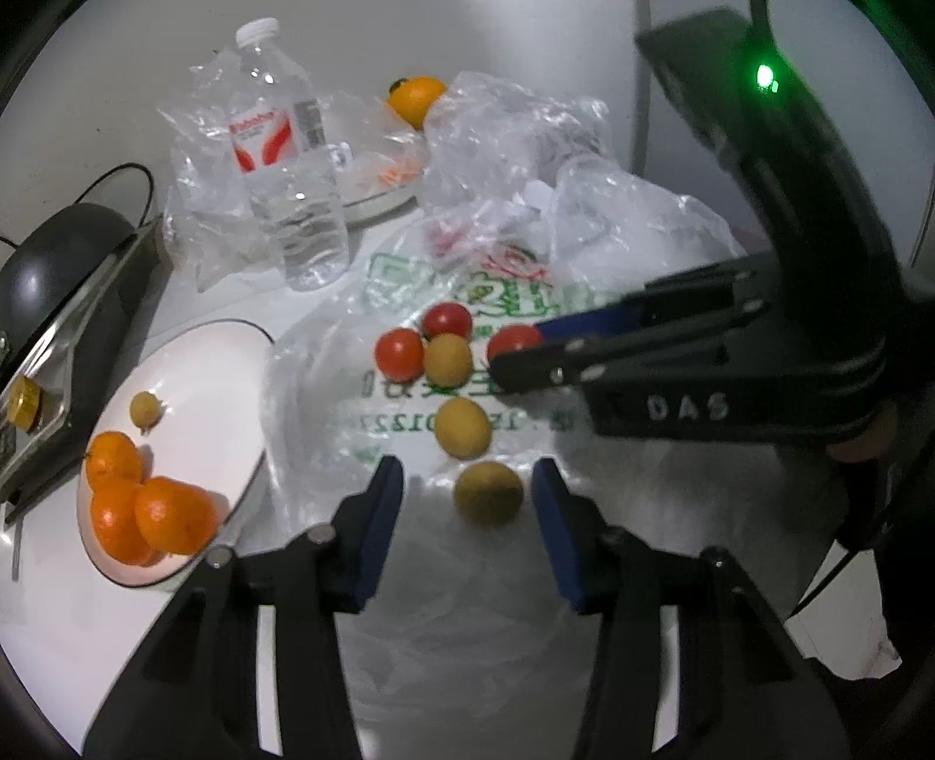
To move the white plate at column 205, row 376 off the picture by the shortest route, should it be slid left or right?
left
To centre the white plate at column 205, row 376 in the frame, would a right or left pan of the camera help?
left
